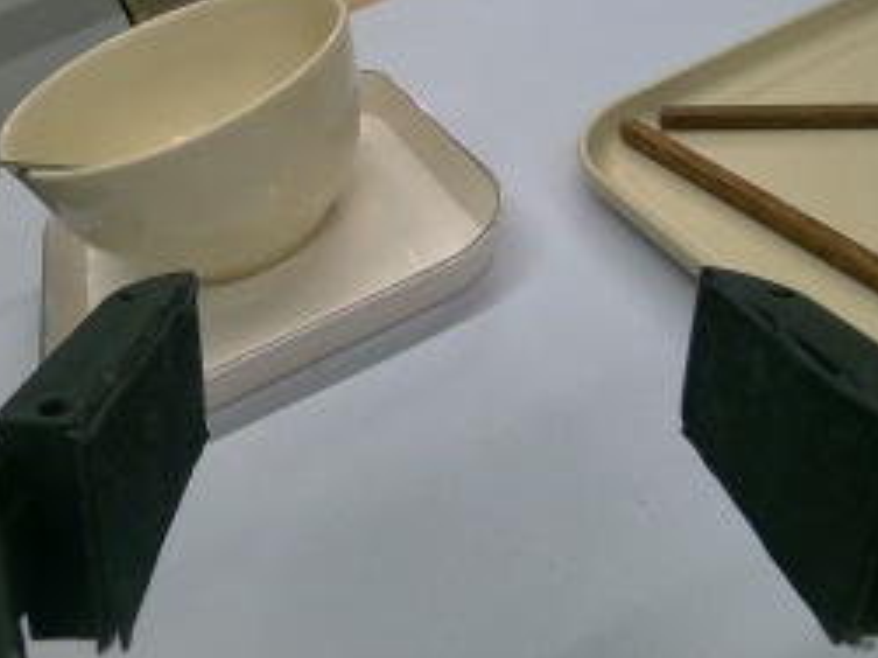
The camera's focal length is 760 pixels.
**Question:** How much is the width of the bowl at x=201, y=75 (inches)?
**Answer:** 3.9 inches

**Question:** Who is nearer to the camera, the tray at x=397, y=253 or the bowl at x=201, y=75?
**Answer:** the tray

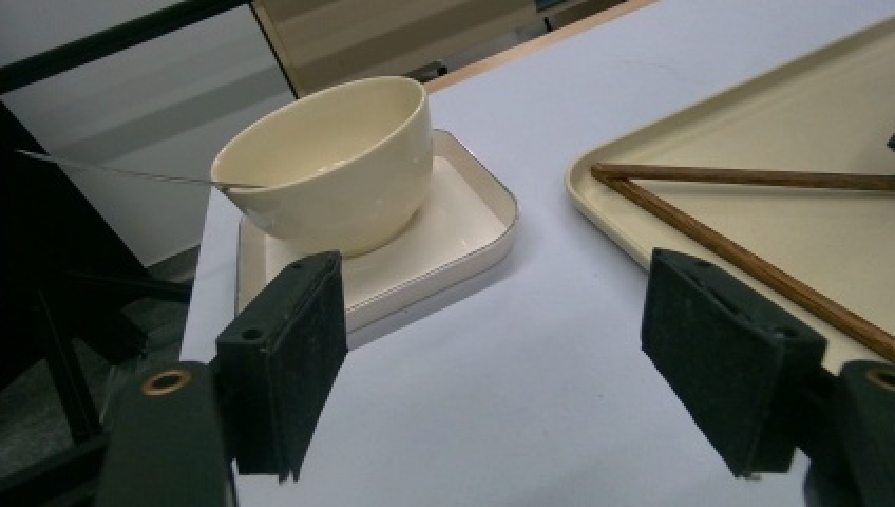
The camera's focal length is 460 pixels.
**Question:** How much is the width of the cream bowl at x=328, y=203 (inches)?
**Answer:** 3.9 inches

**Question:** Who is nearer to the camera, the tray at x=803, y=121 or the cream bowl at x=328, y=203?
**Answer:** the cream bowl

